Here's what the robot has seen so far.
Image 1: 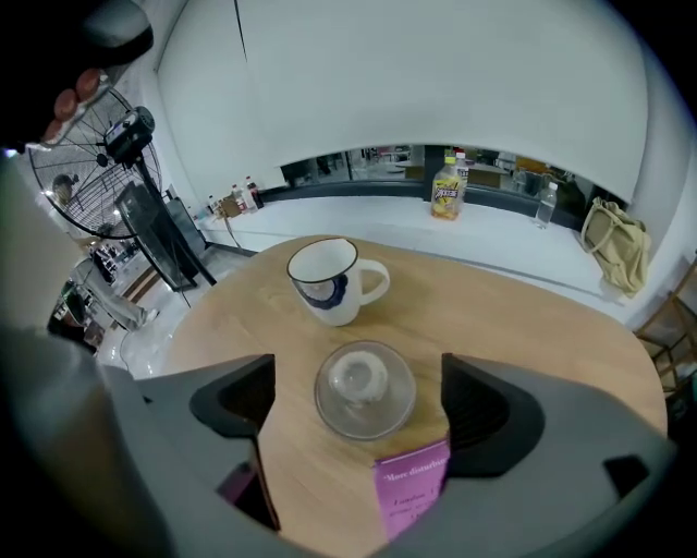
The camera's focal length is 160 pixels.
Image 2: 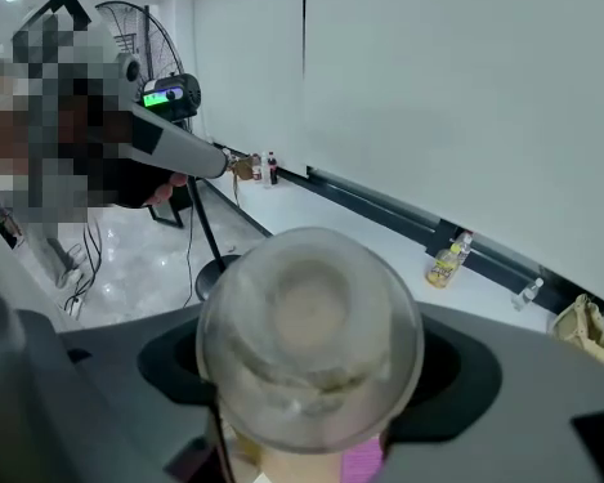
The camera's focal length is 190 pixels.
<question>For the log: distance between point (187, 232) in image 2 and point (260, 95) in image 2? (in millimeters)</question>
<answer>1275 millimetres</answer>
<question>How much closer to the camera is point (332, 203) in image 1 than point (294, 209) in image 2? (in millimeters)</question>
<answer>358 millimetres</answer>
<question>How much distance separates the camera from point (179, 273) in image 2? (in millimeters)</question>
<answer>1289 millimetres</answer>
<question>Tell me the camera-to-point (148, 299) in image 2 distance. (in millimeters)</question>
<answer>1126 millimetres</answer>
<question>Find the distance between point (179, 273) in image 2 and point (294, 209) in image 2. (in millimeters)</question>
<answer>939 millimetres</answer>
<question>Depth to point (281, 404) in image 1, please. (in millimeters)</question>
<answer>147 millimetres</answer>
